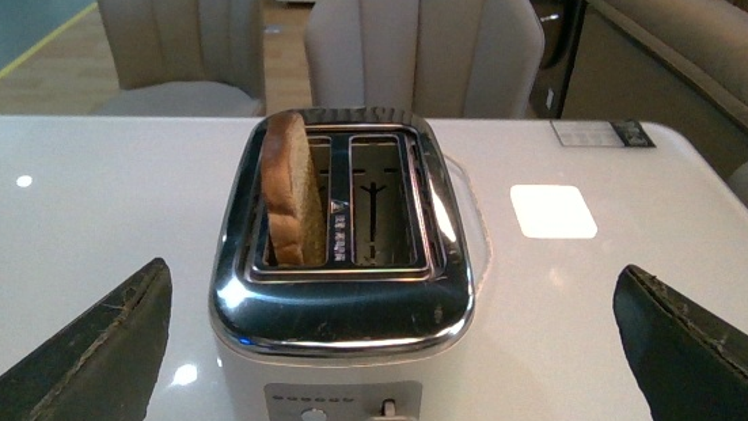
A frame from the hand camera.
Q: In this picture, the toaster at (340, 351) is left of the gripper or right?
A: Confirmed: left.
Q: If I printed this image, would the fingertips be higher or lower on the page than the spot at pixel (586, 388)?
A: In the image, the fingertips appear higher than the spot at pixel (586, 388).
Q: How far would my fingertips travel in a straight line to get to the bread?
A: Looks like 240 mm.
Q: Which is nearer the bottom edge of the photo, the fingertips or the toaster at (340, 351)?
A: The toaster at (340, 351) is closer to the bottom edge than the fingertips.
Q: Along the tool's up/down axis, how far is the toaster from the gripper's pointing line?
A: Jog 149 mm down.
